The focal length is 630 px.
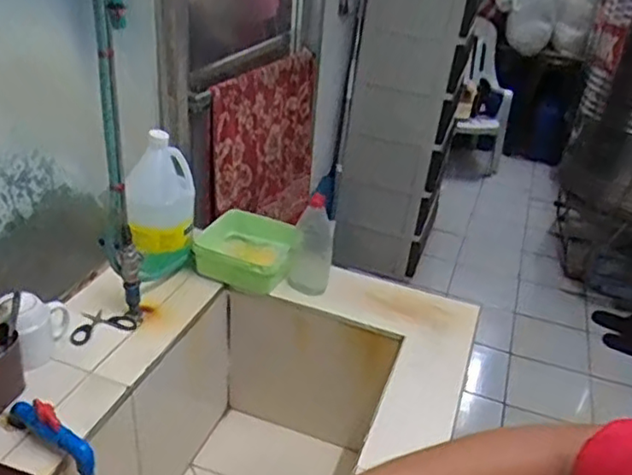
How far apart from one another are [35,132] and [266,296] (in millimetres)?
546

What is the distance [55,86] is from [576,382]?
7.923 feet

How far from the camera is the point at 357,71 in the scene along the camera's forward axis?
250.2 centimetres

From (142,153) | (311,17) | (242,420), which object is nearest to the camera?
(142,153)

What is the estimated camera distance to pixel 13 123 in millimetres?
1031

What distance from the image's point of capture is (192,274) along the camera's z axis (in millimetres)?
1363

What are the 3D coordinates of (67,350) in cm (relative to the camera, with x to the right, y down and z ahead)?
(-44.1, 20.1, 111.6)

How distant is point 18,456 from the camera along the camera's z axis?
3.002 feet

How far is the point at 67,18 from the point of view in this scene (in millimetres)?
1047

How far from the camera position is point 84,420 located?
0.999m

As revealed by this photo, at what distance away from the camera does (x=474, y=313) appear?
50.78 inches

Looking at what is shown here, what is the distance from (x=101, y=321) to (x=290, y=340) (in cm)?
40.4

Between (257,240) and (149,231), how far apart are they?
0.862 feet

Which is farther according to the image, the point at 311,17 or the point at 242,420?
the point at 311,17

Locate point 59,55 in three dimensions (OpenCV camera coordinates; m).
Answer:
(-0.434, -0.307, 1.063)

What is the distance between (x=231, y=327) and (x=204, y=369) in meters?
0.141

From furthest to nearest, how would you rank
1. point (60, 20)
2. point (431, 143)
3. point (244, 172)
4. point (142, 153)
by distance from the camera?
point (431, 143)
point (244, 172)
point (142, 153)
point (60, 20)

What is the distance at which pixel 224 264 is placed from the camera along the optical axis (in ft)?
4.286

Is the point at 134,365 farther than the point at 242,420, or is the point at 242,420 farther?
the point at 242,420

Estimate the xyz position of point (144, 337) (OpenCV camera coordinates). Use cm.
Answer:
(-31.9, 18.5, 117.0)

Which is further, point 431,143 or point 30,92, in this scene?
point 431,143

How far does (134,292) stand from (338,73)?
63.45 inches

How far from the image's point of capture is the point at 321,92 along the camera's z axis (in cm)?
242.3
